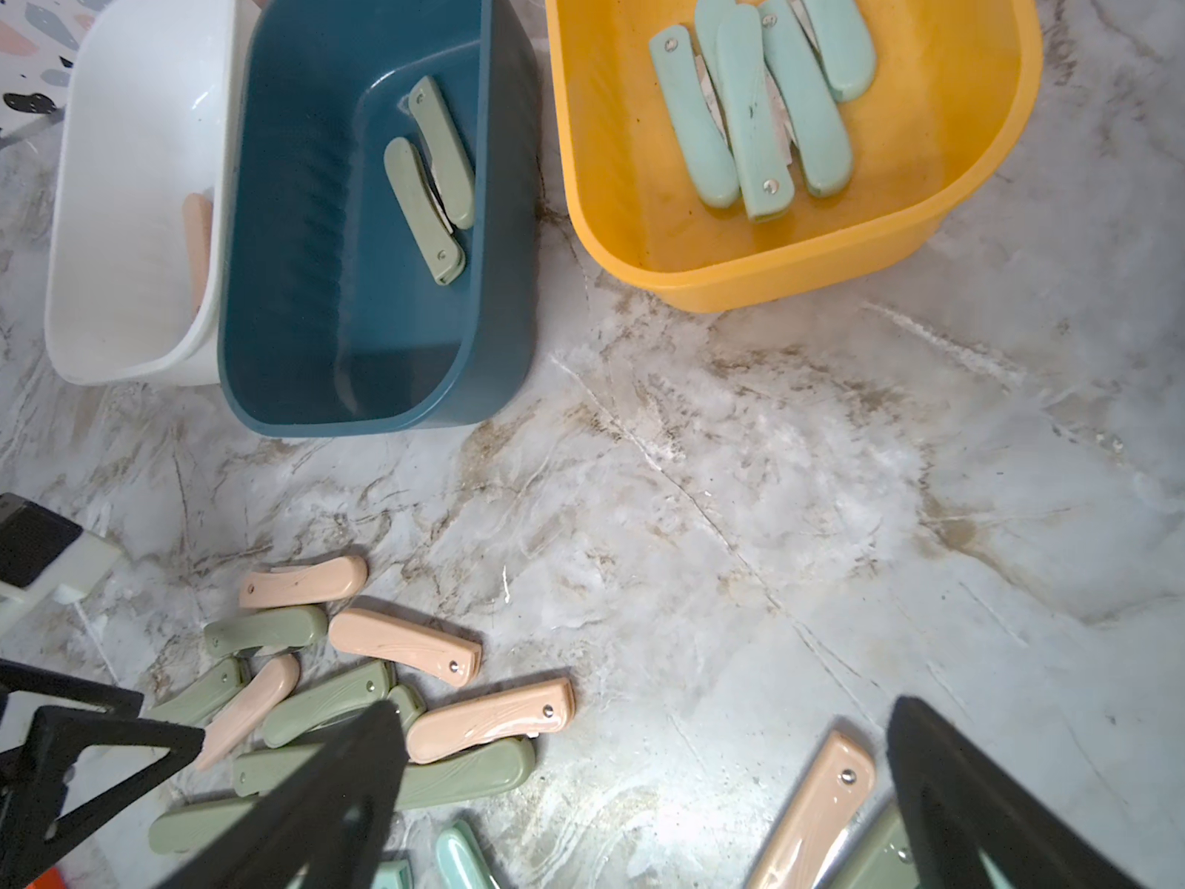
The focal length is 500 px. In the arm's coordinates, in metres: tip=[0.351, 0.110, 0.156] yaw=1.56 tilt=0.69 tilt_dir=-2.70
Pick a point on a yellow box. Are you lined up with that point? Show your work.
Yellow box: pixel (938, 118)
Spot straight below the gripper: (757, 609)
Error right in the image ≈ 0.084 m
Error up in the image ≈ 0.198 m
Image right, in the arm's axes = (cos(yaw), sin(yaw)) = (cos(1.56), sin(1.56)) = (0.011, 1.000)
Image up, in the arm's axes = (-sin(yaw), cos(yaw)) = (-1.000, 0.011)
Move = error right · image right + error up · image up = 0.084 · (0.011, 1.000) + 0.198 · (-1.000, 0.011) = (-0.197, 0.086) m
New position = tip + move = (0.351, 0.110) + (-0.197, 0.086) = (0.154, 0.196) m
Length of the move = √((-0.197)² + 0.086²) = 0.215 m
Lined up (within 0.02 m)? 0.215 ≥ 0.02, so no
